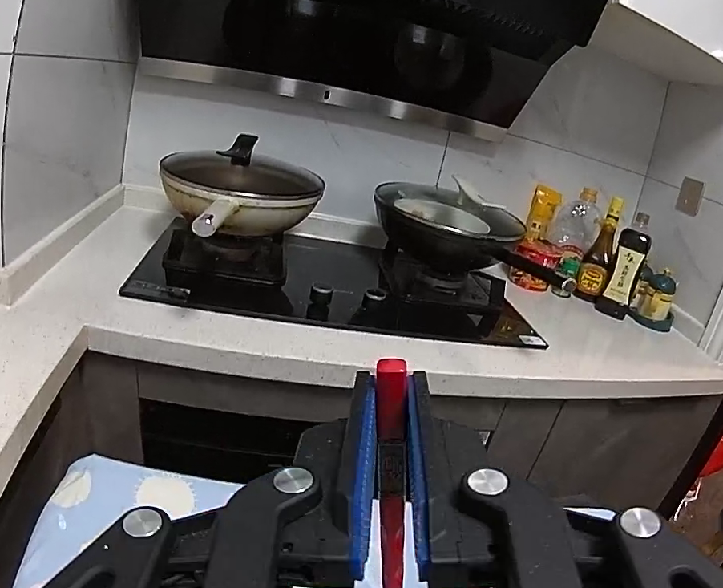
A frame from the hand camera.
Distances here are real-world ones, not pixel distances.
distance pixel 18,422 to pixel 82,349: 21 centimetres.
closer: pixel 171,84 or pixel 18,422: Pixel 18,422.
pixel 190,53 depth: 94 centimetres.
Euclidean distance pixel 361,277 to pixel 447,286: 18 centimetres.
